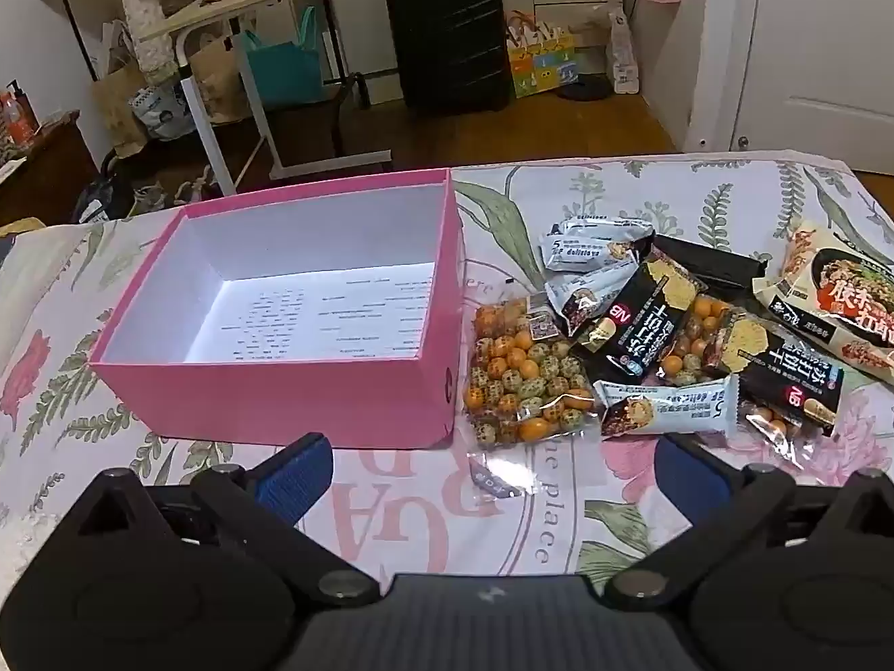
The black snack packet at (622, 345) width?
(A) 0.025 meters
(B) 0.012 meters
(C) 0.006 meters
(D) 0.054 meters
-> (D) 0.054 meters
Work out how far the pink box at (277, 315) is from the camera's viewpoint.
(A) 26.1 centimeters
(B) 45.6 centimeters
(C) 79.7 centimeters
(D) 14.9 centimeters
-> (B) 45.6 centimeters
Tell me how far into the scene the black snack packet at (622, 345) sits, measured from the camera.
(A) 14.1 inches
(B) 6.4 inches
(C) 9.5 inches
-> (A) 14.1 inches
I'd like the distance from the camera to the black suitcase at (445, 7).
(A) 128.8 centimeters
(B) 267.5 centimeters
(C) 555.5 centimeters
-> (A) 128.8 centimeters
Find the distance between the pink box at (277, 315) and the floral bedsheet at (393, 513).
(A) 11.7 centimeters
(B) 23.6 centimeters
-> (B) 23.6 centimeters
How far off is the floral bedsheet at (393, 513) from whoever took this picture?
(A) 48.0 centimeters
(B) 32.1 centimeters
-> (B) 32.1 centimeters
